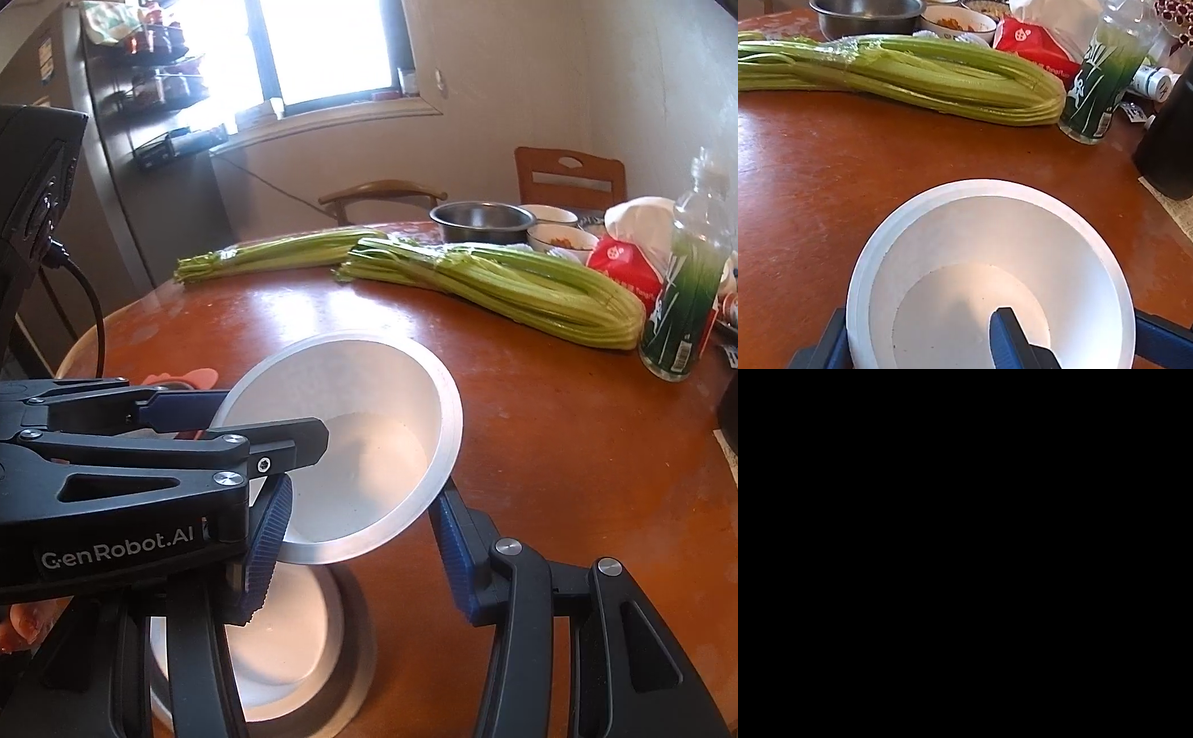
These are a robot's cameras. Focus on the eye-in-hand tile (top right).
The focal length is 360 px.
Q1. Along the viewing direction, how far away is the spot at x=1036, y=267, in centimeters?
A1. Approximately 15.7 centimeters

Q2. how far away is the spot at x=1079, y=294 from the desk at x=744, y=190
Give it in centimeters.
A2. Approximately 26.4 centimeters

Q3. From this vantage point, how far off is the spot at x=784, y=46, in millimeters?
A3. Approximately 344 millimeters

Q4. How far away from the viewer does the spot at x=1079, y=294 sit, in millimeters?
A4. Approximately 142 millimeters

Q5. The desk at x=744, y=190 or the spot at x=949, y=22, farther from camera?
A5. The spot at x=949, y=22

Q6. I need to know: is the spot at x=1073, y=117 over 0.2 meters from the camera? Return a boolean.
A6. True

